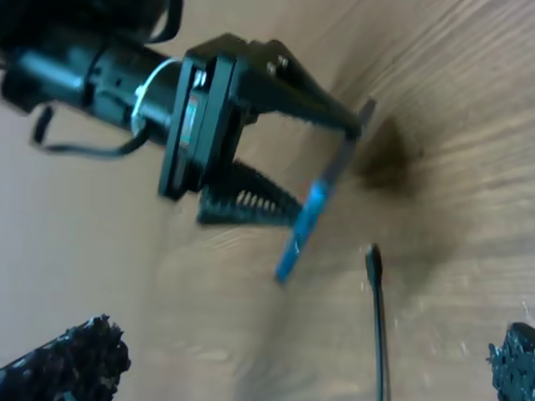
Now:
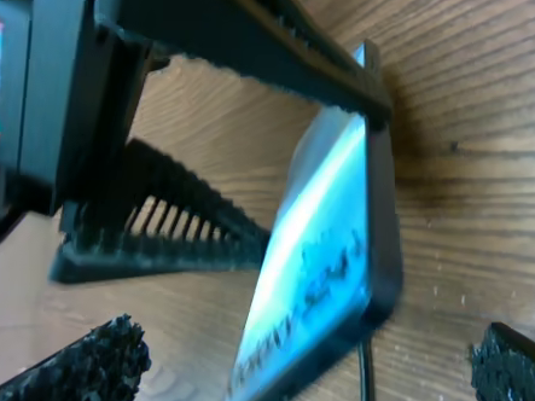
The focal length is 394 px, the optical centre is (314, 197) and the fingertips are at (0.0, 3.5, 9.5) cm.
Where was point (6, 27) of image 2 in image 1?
[199, 102]
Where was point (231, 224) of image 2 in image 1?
[281, 201]
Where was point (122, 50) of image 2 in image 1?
[235, 110]
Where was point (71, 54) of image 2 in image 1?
[218, 113]
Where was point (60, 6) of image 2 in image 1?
[217, 93]
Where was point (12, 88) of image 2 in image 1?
[196, 127]
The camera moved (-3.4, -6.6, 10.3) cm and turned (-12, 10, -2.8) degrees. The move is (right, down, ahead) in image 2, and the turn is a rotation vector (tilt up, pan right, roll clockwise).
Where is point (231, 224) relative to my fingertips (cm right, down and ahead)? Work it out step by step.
Same point in image 1: (281, 201)
Lens distortion: small
With the camera's turn undone = (281, 201) rotated by (12, -10, 2.8) degrees = (210, 113)
Disparity in y = 113 - 224 = -111 px
Pixels from centre = 113 - 197 = -84 px
Depth = (focal length * move down - pixels from centre * move ahead) / disparity = (394 * (-6.6) - (-84) * 10.3) / (-111) = (-2600.4 - (-865.2)) / (-111) = -1735.2 / (-111) = 15.6 cm
Right of the camera = (x - centre x) * depth / focal length = (231 - 314) * 15.6 / 394 = -3.3 cm
Down from the camera = (y - centre y) * depth / focal length = (224 - 197) * 15.6 / 394 = 1.1 cm
Offset = (right, down, depth) - fingertips = (-3.3, 1.1, 15.6) - (0.0, 3.5, 9.5) = (-3.3, -2.4, 6.1) cm
Between the fingers? no
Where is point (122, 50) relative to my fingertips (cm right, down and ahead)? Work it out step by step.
Same point in image 1: (235, 110)
Lens distortion: too large to triangulate
Depth by eye: about 12.5 cm
Right of the camera = (x - centre x) * depth / focal length = (122 - 314) * 12.5 / 394 = -6.1 cm
Down from the camera = (y - centre y) * depth / focal length = (50 - 197) * 12.5 / 394 = -4.7 cm
Offset = (right, down, depth) - fingertips = (-6.1, -4.7, 12.5) - (0.0, 3.5, 9.5) = (-6.1, -8.2, 3.0) cm
Between the fingers? no
